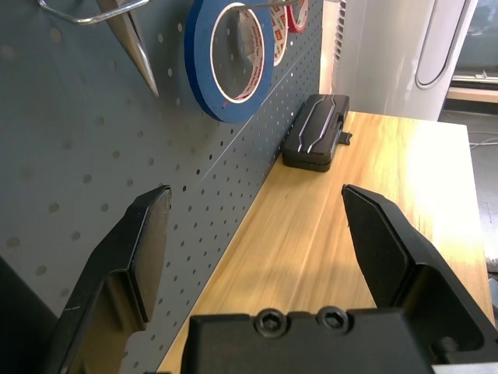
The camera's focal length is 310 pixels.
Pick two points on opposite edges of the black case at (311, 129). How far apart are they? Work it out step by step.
Real span ≈ 9.4 cm
Opposite edges: (293, 123), (338, 138)
Apparent span = √((338 - 293)² + (138 - 123)²) = 47 px
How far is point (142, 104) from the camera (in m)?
0.22
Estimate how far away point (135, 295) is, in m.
0.09
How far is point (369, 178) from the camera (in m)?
0.52
